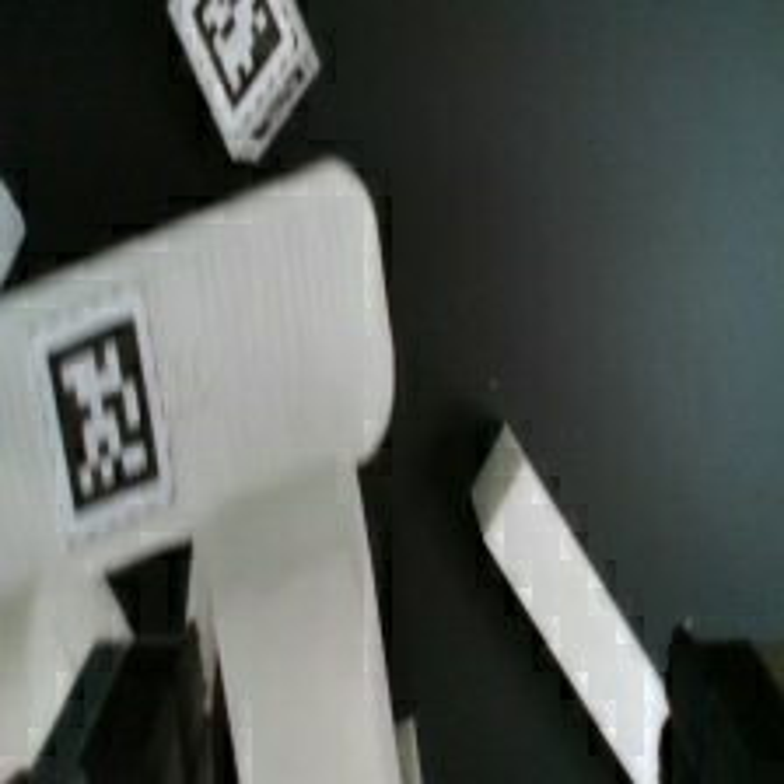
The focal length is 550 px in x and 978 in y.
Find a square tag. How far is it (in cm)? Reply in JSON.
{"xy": [96, 369], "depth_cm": 12.0}
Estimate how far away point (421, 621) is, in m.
0.222
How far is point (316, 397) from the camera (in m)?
0.121
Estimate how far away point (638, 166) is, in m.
0.206
